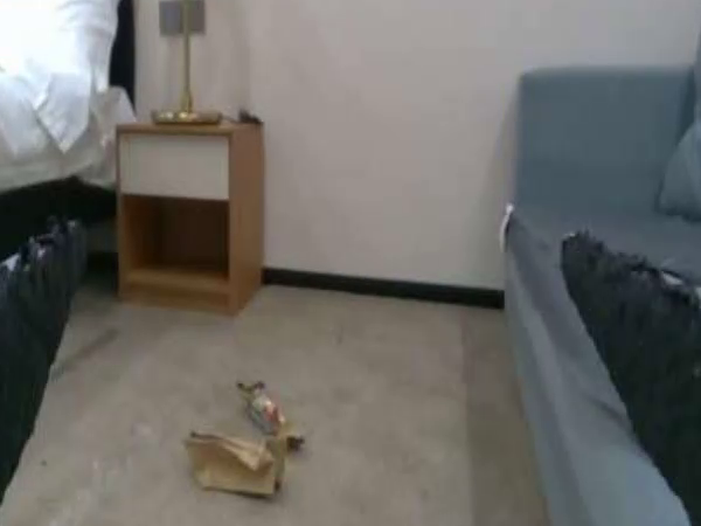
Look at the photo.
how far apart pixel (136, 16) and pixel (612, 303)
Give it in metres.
2.18 meters
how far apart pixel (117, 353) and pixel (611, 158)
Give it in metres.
1.41 meters
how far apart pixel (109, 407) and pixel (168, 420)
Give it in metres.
0.15 meters
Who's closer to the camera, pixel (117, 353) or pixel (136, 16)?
Pixel (117, 353)
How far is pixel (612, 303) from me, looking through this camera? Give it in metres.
0.11 meters
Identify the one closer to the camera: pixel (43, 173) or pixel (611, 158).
Pixel (43, 173)
